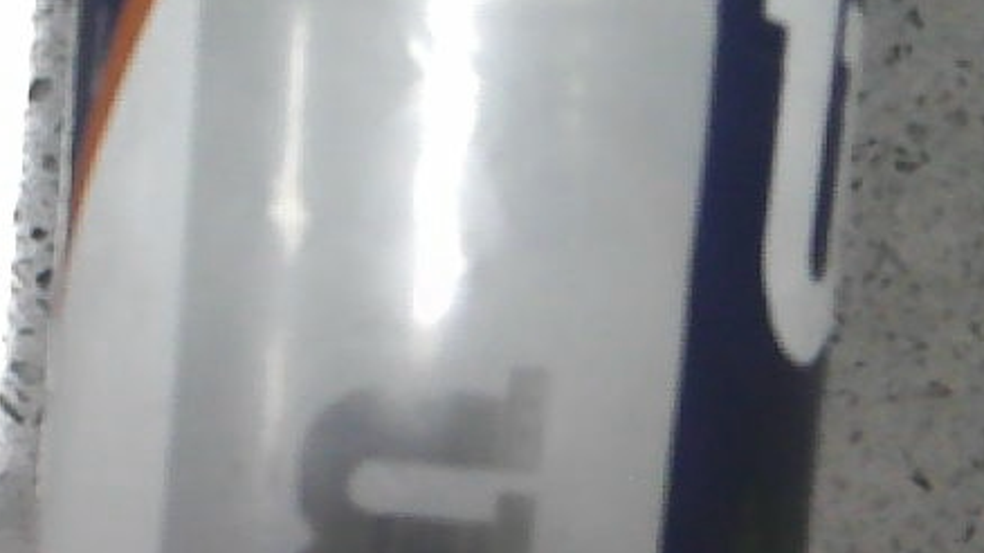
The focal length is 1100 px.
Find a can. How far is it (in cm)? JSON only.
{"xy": [448, 315], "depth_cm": 7.3}
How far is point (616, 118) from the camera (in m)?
0.07
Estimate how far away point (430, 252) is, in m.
0.07
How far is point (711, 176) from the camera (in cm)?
7.6
